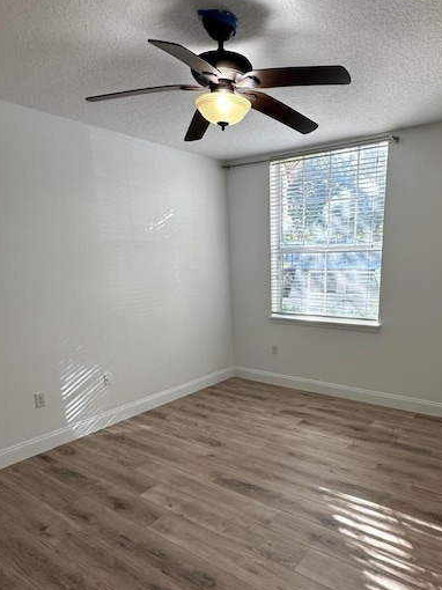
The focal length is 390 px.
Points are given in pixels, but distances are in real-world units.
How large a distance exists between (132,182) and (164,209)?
38 cm

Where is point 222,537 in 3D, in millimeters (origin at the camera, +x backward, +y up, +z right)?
(-1837, -1275, 8)

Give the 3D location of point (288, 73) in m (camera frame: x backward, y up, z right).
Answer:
(-1.87, 0.93, 0.31)

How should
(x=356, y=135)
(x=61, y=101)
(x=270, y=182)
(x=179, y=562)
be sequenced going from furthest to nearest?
(x=270, y=182) > (x=356, y=135) > (x=61, y=101) > (x=179, y=562)

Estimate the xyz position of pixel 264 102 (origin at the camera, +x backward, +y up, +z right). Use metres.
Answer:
(-2.13, 0.92, 0.24)

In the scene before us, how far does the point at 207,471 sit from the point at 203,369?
192 centimetres

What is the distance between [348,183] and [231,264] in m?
1.56

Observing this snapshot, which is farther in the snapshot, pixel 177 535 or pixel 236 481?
pixel 236 481

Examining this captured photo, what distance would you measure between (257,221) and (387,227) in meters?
1.41

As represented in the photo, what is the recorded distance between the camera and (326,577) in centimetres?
152

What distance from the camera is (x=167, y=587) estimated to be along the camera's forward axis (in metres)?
1.54

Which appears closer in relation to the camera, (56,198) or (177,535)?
(177,535)

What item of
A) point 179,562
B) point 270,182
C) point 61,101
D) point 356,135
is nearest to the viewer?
point 179,562

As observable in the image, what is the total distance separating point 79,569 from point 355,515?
145 centimetres

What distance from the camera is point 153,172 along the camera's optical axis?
388cm

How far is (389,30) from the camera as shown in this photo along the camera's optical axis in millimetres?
1993

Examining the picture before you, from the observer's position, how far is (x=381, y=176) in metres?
3.49

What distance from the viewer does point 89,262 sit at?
341cm

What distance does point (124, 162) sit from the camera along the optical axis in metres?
3.66

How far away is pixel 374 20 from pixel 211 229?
2.69m

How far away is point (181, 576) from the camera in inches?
62.9

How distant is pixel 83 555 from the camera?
179 cm

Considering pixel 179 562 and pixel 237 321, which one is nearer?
pixel 179 562
